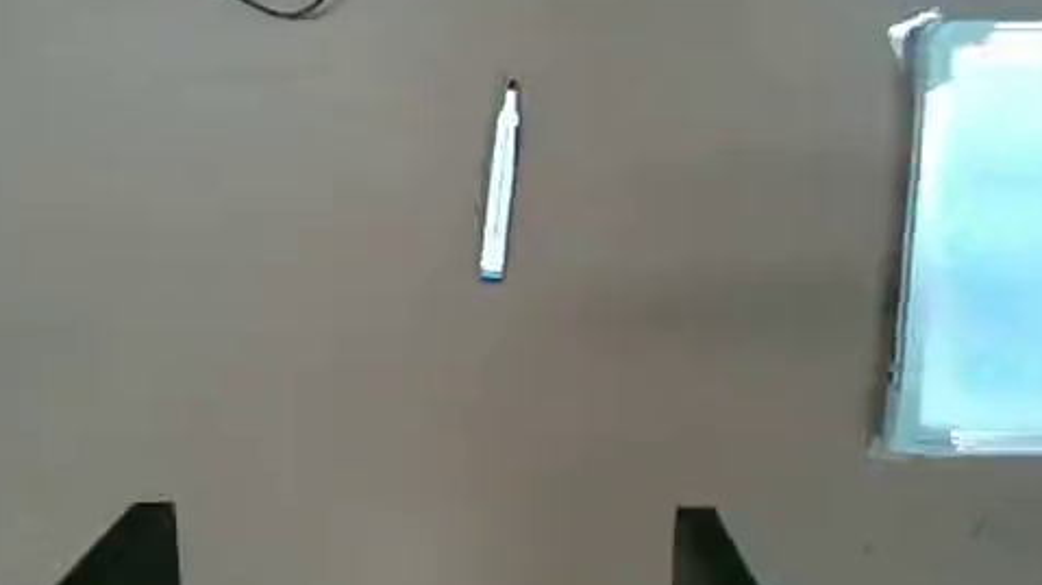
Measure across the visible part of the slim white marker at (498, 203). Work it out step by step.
Real span ≈ 13.8 cm
Endpoints: (491, 281), (511, 80)
Span in the image = √((511 - 491)² + (281 - 80)²) = 202 px
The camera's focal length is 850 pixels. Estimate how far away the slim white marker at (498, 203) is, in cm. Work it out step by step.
Distance from the camera = focal length × real span / span in the image = 850 × 13.8 / 202 = 58.1 cm
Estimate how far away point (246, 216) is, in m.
0.589
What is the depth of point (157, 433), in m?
0.616
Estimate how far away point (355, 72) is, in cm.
57.1
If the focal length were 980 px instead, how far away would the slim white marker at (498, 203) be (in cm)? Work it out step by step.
Distance from the camera = focal length × real span / span in the image = 980 × 13.8 / 202 = 67.0 cm
